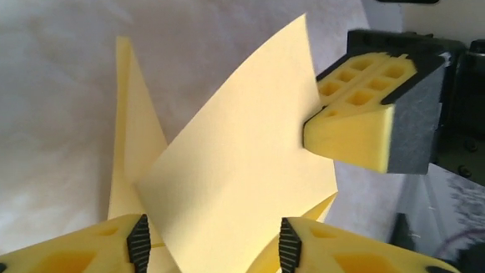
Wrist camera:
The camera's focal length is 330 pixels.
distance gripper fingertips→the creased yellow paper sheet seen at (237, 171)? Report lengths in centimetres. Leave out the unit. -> 4.0
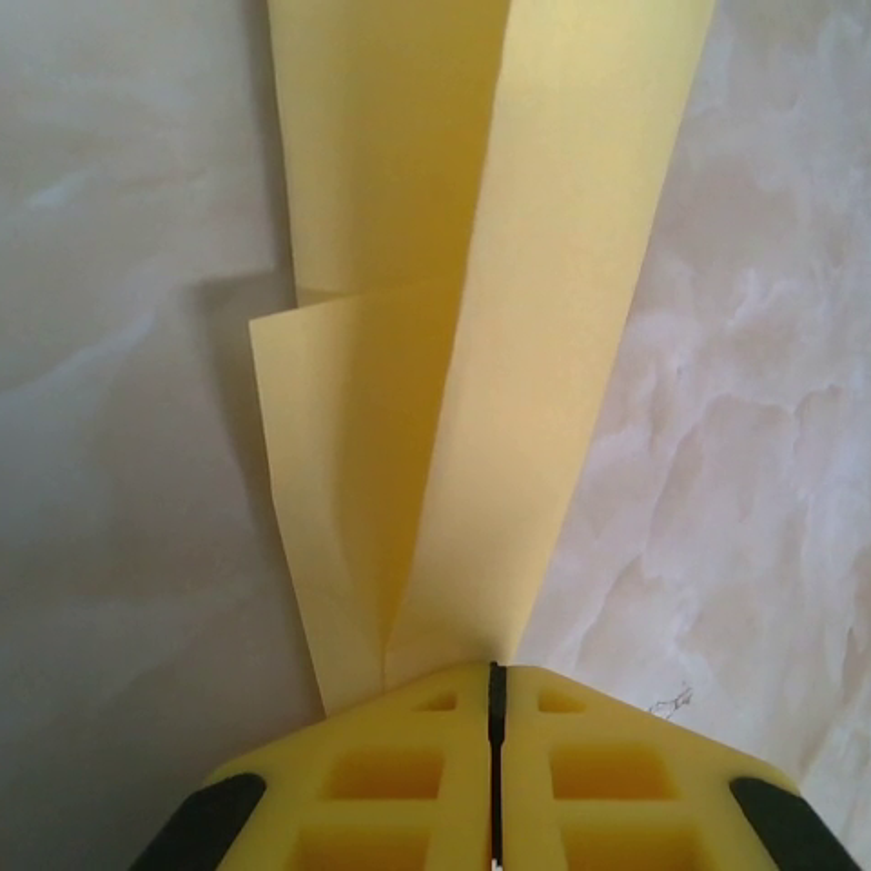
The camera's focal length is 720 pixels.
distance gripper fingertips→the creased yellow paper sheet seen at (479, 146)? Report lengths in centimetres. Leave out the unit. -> 6.8
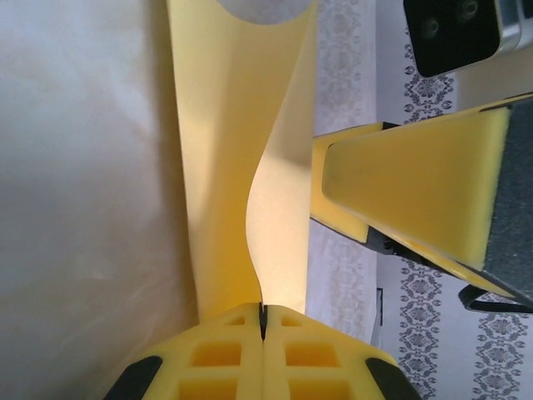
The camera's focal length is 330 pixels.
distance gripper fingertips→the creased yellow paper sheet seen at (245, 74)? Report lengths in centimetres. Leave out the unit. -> 7.6
